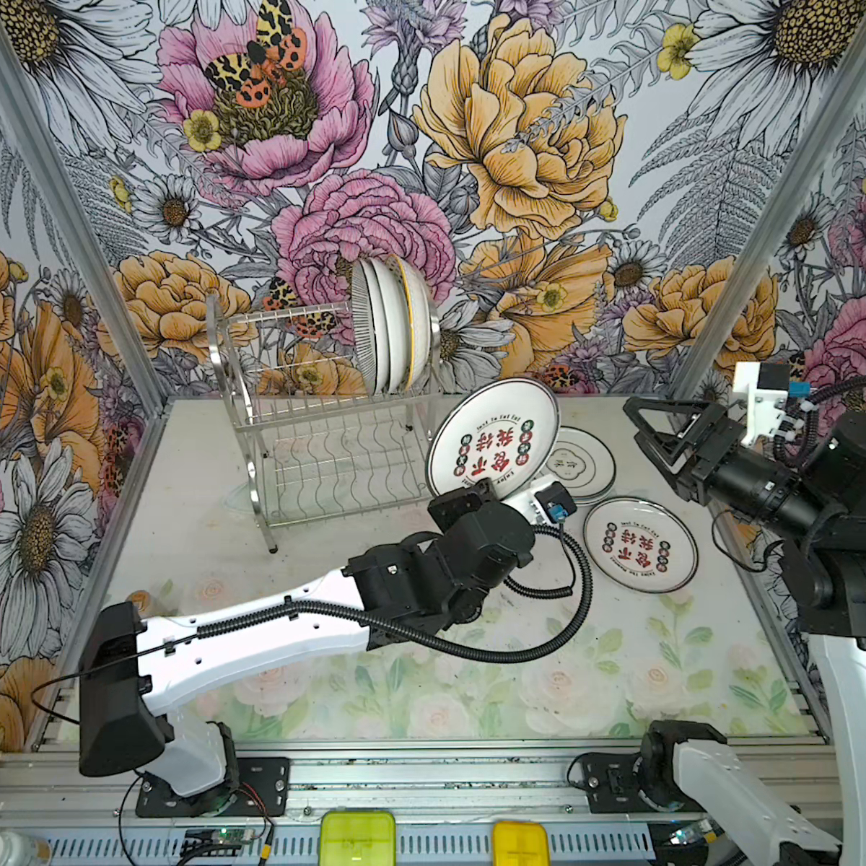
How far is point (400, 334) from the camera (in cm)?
74.9
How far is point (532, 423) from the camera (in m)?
0.689
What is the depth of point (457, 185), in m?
0.919
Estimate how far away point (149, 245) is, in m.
0.988
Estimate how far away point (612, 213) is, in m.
0.959
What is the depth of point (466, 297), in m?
1.081
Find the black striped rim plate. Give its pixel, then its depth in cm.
(367, 303), 72.3 cm
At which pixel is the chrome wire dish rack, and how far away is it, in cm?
(280, 323), 112.6 cm
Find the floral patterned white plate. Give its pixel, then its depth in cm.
(631, 538), 100.8 cm
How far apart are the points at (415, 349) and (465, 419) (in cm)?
12.1
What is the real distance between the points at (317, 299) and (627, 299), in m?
0.614
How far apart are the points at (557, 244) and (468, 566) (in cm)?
74.4
